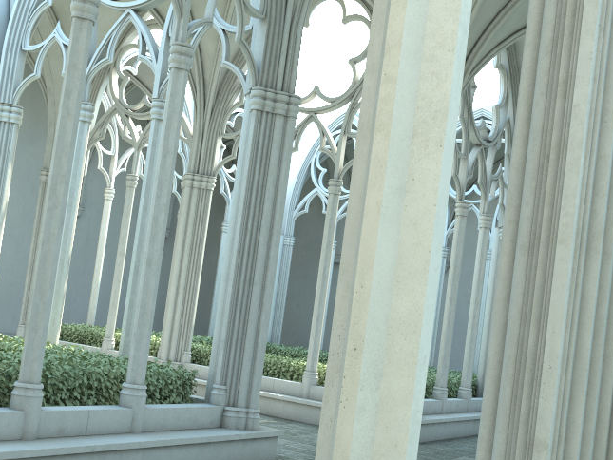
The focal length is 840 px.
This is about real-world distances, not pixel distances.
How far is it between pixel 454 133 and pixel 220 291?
7892 millimetres

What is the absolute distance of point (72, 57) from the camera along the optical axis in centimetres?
696

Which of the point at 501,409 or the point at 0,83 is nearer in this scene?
the point at 501,409

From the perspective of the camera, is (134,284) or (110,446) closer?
(110,446)

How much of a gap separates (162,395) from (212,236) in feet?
69.0

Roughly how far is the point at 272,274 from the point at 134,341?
77.2 inches

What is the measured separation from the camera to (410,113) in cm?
160

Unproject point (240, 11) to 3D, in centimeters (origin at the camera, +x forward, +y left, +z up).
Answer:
(905, 70, 231)

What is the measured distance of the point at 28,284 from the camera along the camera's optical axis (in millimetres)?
17313

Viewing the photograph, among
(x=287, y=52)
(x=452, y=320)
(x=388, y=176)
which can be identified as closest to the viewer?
(x=388, y=176)

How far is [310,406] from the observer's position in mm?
13484

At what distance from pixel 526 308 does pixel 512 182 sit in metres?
0.51

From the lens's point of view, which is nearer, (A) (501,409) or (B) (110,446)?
(A) (501,409)

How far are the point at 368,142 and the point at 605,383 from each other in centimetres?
161

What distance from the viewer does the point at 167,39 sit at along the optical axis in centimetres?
1046

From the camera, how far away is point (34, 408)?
261 inches

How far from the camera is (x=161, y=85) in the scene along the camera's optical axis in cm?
1039

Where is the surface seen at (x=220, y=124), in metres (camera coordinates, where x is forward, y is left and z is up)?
(15.81, 1.60, 1.97)

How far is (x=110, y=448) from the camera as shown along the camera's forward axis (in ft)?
22.8

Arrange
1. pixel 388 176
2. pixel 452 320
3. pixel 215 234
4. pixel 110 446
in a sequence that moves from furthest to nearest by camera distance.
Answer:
pixel 215 234 → pixel 452 320 → pixel 110 446 → pixel 388 176

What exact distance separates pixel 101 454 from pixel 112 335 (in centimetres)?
963

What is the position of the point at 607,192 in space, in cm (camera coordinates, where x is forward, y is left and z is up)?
(284, -100, 12)

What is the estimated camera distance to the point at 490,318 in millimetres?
17190
